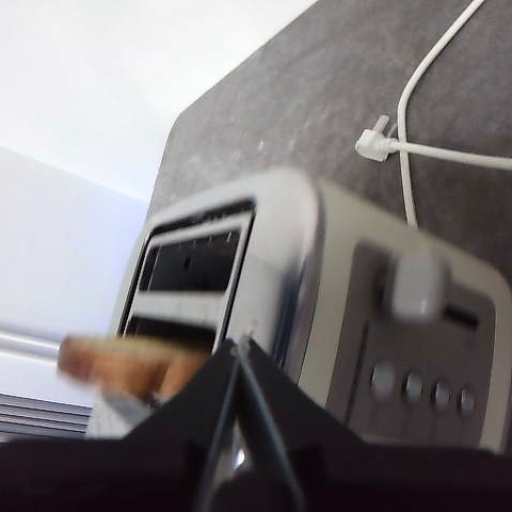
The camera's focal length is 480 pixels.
* **gripper move to the button at [383, 378] (L/R, U/D, F/B):** 6.3 centimeters right / 6.2 centimeters down / 7.2 centimeters forward.
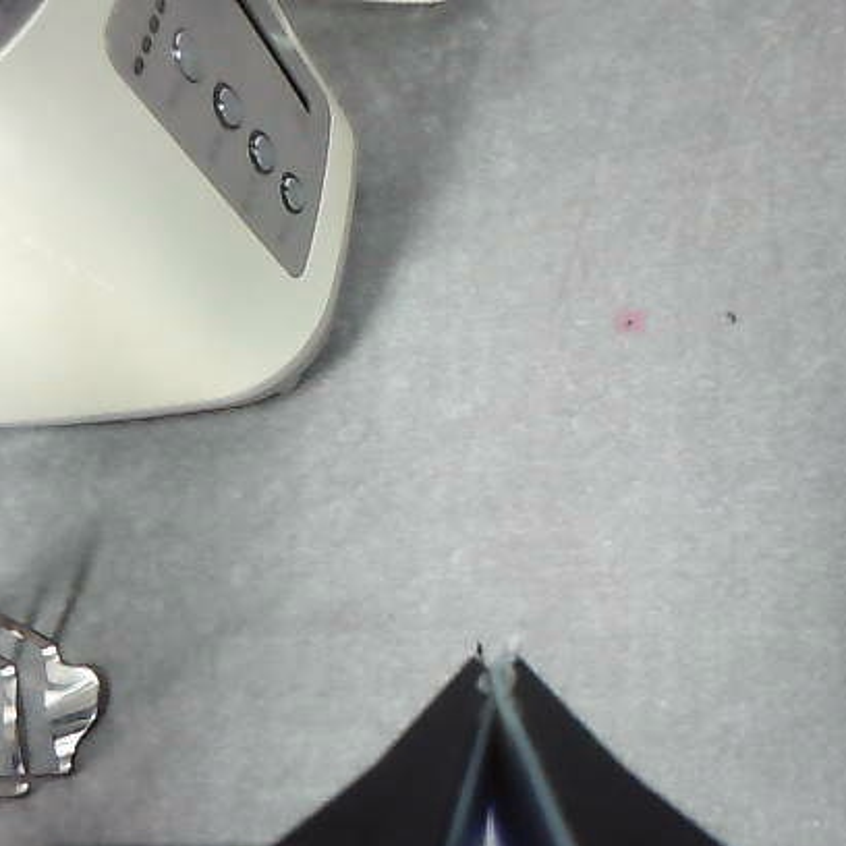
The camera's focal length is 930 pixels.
* **gripper move to the toaster (L/R, U/D, F/B):** 11.5 centimeters left / 5.7 centimeters up / 15.9 centimeters forward.
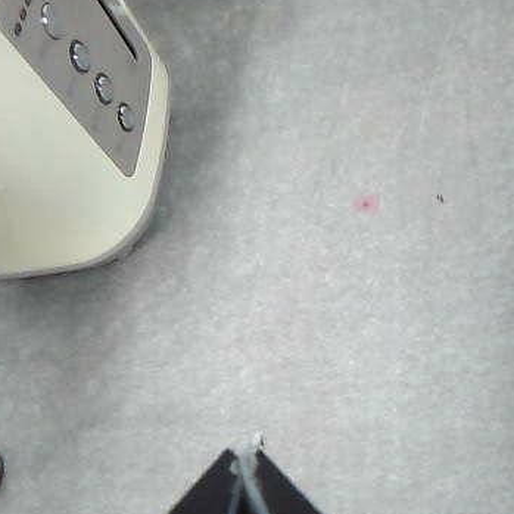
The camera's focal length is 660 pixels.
* **gripper move to the button at [103, 84] (L/R, U/D, F/B):** 7.1 centimeters left / 6.8 centimeters up / 22.1 centimeters forward.
